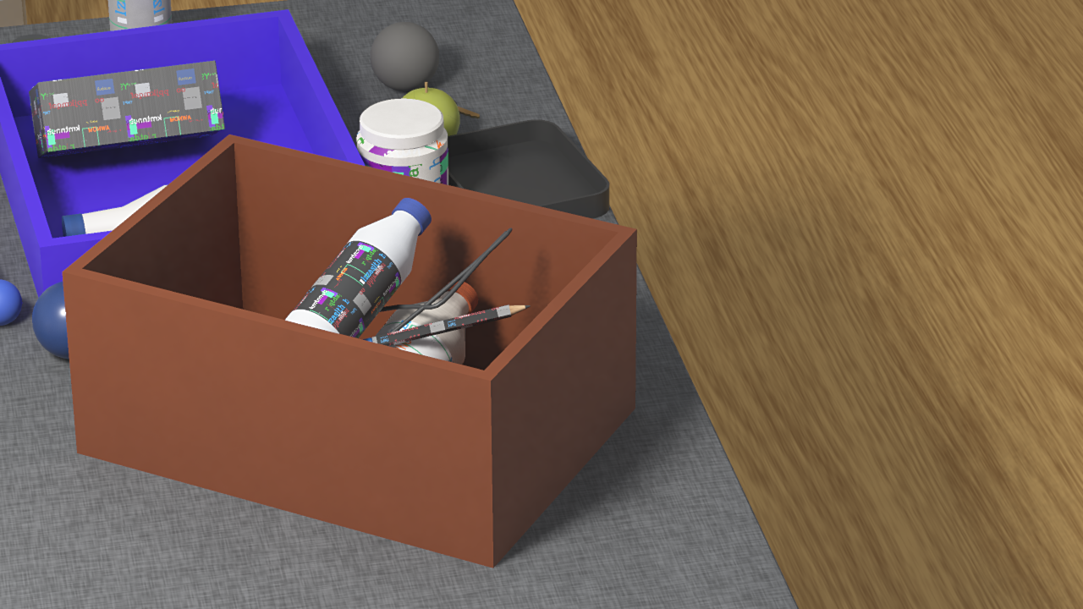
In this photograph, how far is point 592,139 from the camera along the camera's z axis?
5115mm

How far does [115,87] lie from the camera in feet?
10.95

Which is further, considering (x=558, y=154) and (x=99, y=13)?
(x=99, y=13)

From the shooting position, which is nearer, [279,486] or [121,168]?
[279,486]

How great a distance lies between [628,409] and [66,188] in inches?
25.34

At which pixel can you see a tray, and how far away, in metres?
(529,167), 3.394 metres

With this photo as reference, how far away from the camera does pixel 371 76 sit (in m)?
3.56

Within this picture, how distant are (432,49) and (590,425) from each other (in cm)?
66.9

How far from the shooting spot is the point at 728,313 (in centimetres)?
469.8

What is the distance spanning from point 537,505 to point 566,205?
479 millimetres

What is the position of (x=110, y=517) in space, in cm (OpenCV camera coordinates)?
(-34.1, 16.8, 289.8)

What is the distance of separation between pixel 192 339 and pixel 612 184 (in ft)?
7.13

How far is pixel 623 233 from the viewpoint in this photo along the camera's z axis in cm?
294.2

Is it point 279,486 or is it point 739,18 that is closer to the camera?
point 279,486

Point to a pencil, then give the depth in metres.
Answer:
[448, 325], 2.904 metres

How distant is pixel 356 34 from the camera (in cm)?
364.6

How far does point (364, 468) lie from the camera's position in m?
2.85

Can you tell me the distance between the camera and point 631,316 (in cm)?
298.1

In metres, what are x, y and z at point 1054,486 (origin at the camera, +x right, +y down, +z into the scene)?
(0.609, 0.216, 4.343)
